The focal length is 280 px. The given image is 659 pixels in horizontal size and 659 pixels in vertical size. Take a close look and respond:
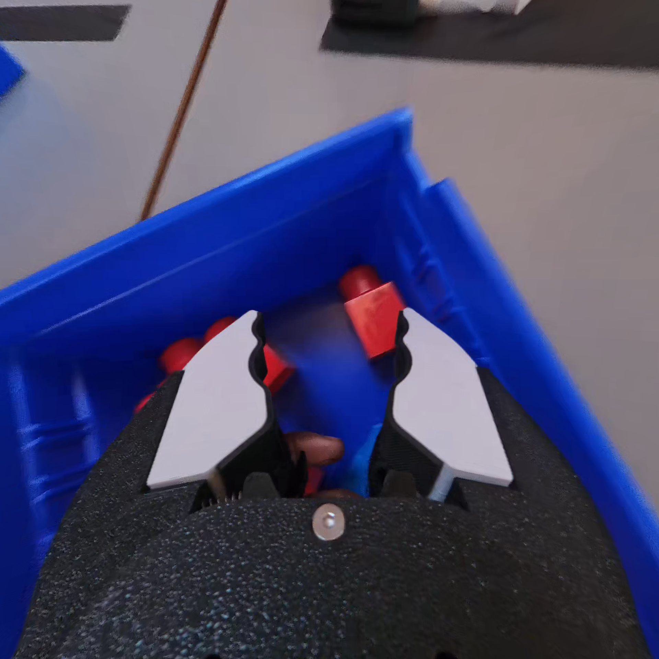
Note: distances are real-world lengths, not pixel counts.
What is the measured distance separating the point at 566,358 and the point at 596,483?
0.12 m

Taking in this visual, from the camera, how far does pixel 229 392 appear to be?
82 mm

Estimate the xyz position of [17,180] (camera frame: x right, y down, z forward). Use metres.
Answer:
(-0.286, -0.136, 0.253)

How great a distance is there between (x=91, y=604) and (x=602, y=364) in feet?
0.82

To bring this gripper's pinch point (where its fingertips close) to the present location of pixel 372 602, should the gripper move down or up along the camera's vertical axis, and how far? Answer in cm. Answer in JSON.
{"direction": "down", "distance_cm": 4.9}

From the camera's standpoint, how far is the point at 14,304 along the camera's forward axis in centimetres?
11.3

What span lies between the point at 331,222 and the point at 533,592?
0.14 m

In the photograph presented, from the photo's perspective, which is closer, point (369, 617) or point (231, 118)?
point (369, 617)

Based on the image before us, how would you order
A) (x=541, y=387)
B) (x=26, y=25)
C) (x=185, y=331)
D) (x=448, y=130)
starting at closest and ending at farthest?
1. (x=541, y=387)
2. (x=185, y=331)
3. (x=448, y=130)
4. (x=26, y=25)

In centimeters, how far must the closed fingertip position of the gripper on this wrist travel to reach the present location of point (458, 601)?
11.6

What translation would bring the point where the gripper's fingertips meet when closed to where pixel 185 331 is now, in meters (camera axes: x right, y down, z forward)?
(-0.095, 0.010, 0.037)

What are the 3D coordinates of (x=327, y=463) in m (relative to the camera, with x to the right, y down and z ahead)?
(-0.001, 0.064, 0.132)

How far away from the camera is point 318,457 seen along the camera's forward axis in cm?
13.1

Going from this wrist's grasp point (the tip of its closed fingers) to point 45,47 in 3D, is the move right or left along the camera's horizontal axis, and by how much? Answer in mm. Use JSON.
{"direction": "left", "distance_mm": 293}

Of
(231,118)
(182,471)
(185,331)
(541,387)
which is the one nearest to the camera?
(182,471)

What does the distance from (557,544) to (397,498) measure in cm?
2.9

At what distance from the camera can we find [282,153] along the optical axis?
23.0cm

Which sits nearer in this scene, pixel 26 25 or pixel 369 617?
pixel 369 617

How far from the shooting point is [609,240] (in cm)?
19.0

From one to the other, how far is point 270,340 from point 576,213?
0.23m

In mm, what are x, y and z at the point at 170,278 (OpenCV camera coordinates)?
(-78, -25, 136)

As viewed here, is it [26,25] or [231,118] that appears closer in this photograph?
[231,118]

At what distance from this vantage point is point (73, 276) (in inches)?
4.45

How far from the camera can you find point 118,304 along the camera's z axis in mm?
138

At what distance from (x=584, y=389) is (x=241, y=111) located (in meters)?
0.34

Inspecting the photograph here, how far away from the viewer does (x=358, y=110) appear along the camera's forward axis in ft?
0.76

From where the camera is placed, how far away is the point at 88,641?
0.125ft
